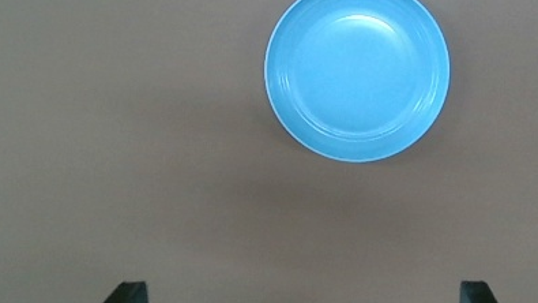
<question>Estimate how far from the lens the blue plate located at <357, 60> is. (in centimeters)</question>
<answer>58.0 centimeters</answer>
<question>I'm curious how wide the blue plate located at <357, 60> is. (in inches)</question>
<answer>7.7 inches</answer>
